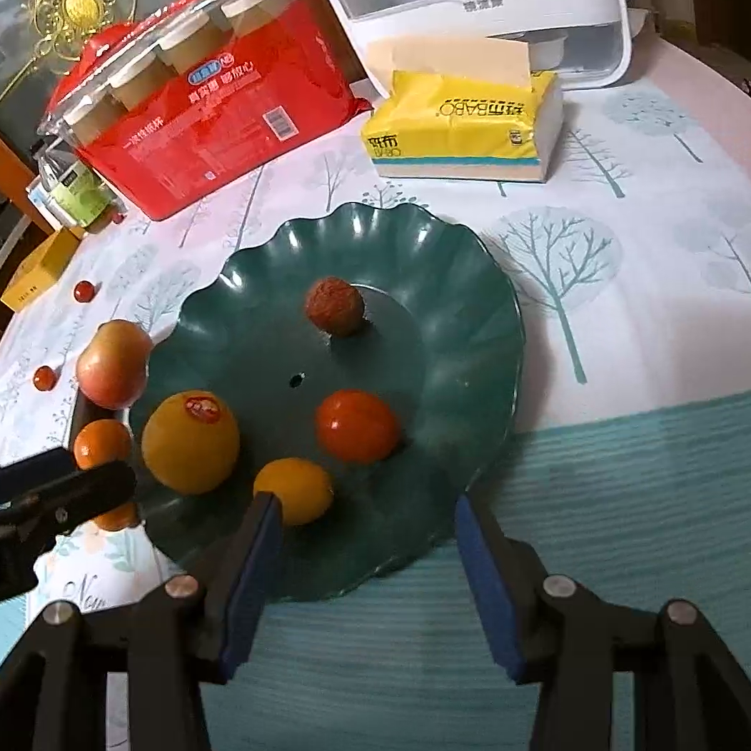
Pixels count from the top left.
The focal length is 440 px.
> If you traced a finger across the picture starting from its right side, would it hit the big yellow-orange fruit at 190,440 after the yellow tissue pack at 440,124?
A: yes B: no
A
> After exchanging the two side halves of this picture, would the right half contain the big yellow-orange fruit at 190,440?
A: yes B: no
A
